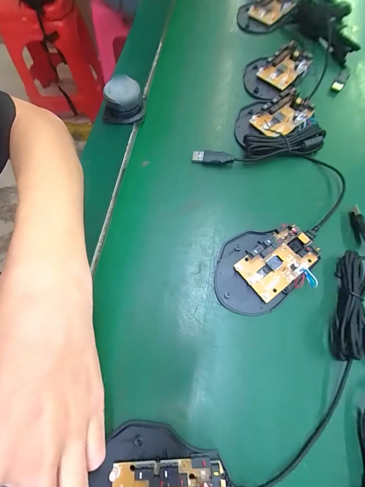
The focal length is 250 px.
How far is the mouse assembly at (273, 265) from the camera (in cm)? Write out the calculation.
Edges: (217, 260), (318, 260)
Physical size: about 9.5 cm
Apparent size = 318 - 217 = 101 px
Depth = focal length * physical size / apparent size = 250 * 9.5 / 101 = 23.5 cm
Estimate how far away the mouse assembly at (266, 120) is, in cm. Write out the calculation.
Edges: (192, 153), (324, 139)
Physical size: about 15.7 cm
Apparent size = sqrt((324 - 192)^2 + (153 - 139)^2) = 133 px
Depth = focal length * physical size / apparent size = 250 * 15.7 / 133 = 29.5 cm
